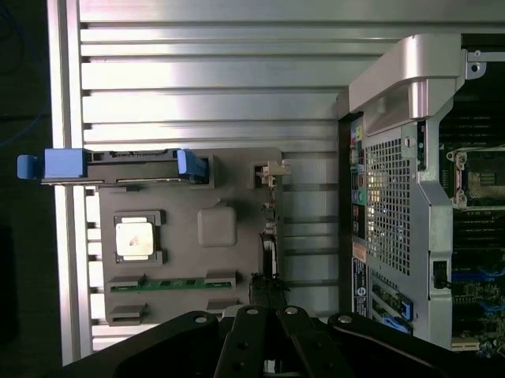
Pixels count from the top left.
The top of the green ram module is 0.03 metres above the table.
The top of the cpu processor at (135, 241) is 0.02 metres above the table.
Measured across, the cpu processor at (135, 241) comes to 0.04 metres.
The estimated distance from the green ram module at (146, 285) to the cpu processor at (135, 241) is 0.05 metres.
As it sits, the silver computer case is 0.17 metres tall.
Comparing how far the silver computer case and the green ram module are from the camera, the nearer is the silver computer case.
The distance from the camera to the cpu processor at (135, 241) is 0.36 metres.
